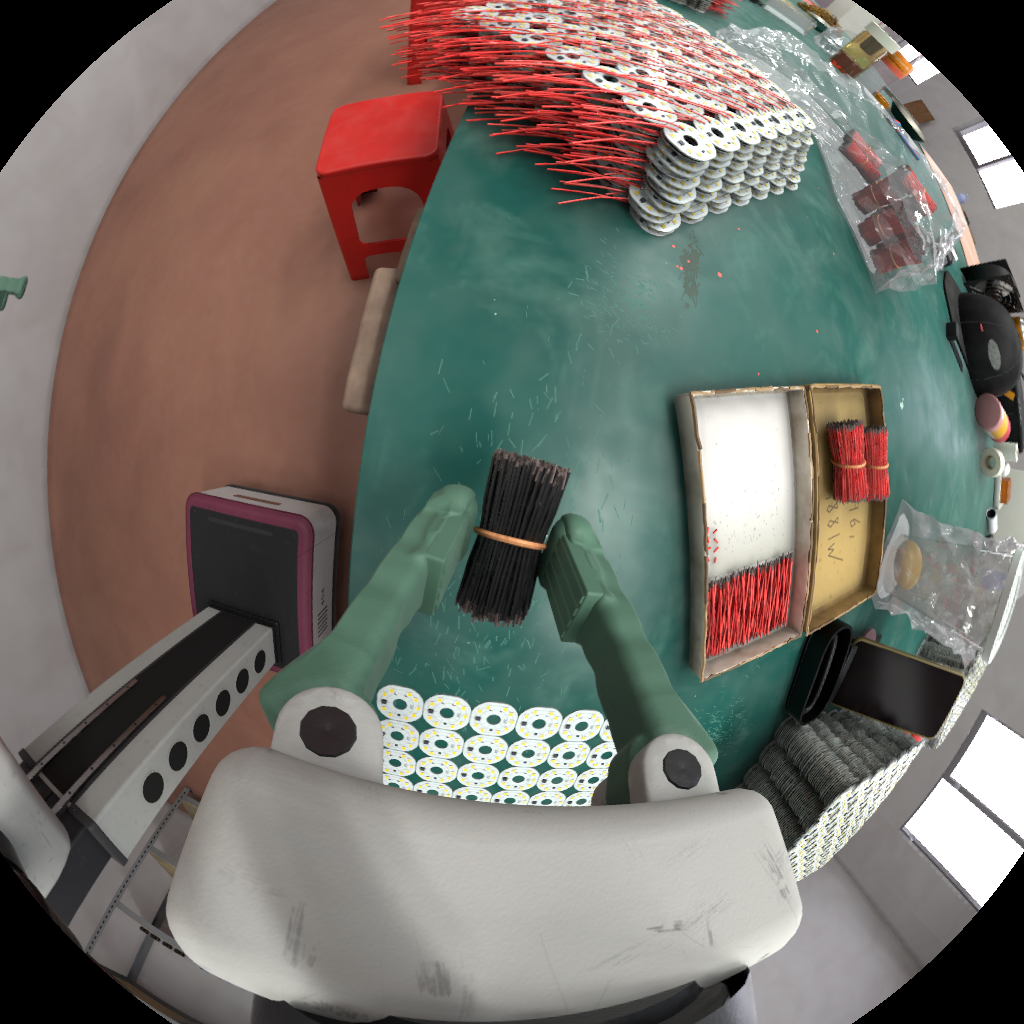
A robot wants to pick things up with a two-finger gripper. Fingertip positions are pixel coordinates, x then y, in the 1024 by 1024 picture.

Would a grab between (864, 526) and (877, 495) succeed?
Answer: No

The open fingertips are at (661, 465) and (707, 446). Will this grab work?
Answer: No

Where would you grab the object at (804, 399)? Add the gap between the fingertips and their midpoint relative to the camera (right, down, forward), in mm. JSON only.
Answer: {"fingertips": [[661, 446], [707, 464]], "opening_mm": 33, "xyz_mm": [98, -32, 192]}

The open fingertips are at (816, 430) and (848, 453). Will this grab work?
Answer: Yes

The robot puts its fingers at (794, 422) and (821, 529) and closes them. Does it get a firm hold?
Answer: No

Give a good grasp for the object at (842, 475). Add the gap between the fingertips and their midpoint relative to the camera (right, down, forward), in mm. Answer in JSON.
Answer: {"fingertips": [[821, 405], [843, 509]], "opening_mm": 85, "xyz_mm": [240, -39, 200]}

